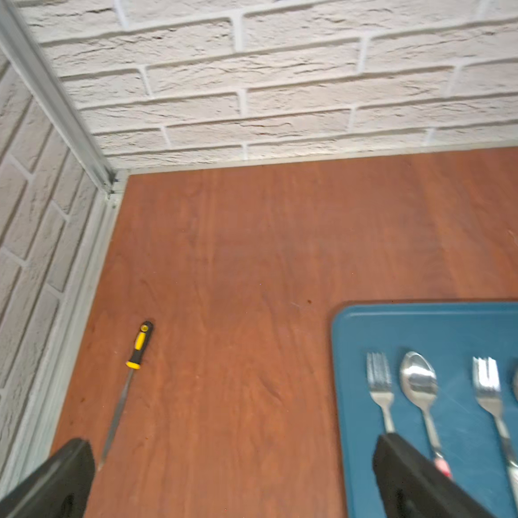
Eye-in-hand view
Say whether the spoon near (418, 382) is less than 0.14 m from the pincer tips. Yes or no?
no
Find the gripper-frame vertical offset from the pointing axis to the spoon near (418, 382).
0.173 m down
